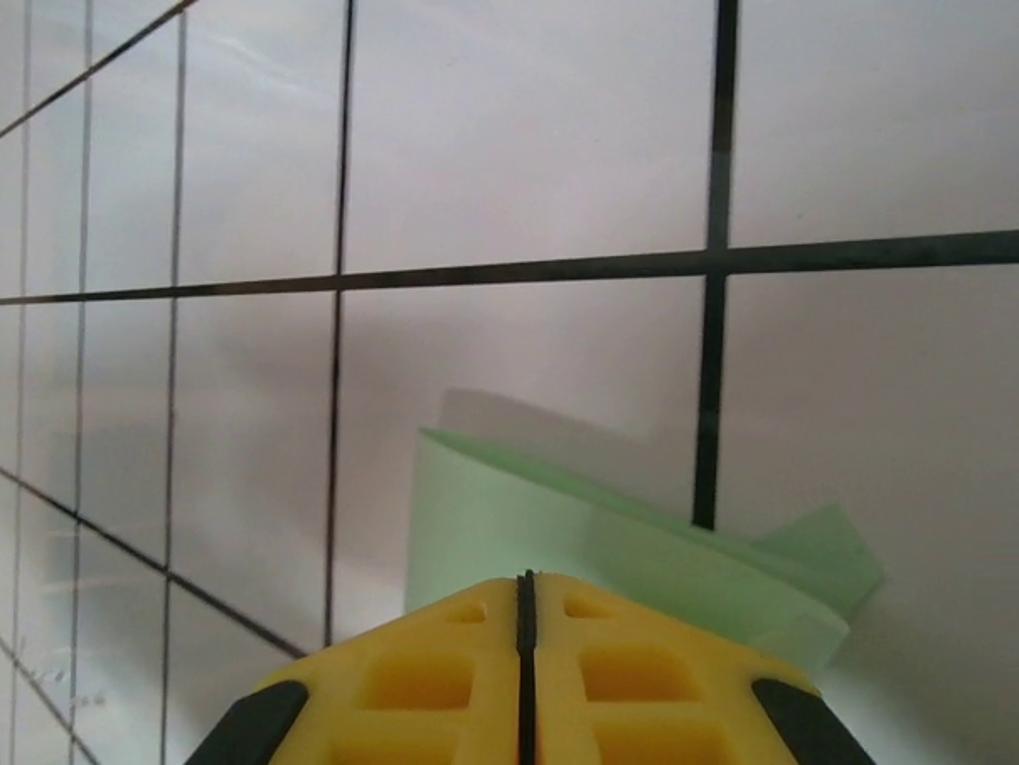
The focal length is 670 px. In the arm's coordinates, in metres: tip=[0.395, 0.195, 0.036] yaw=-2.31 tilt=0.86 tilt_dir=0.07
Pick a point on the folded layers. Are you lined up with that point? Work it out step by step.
Folded layers: at (533, 521)
Where the gripper would land if it went straight down: (628, 578)
Error right in the picture ≈ -0.020 m
Error up in the picture ≈ 0.009 m
Picture right, in the arm's axes = (cos(yaw), sin(yaw)) = (cos(-2.31), sin(-2.31)) = (-0.674, -0.739)
Picture up, in the arm's axes = (-sin(yaw), cos(yaw)) = (0.739, -0.674)
Move = error right × picture right + error up × picture up = -0.020 × (-0.674, -0.739) + 0.009 × (0.739, -0.674) = (0.020, 0.009) m
Target = tip + move = (0.395, 0.195) + (0.020, 0.009) = (0.415, 0.204) m
Length of the move = √(0.020² + 0.009²) = 0.022 m
Lined up (within 0.02 m)? 0.022 ≥ 0.02, so no
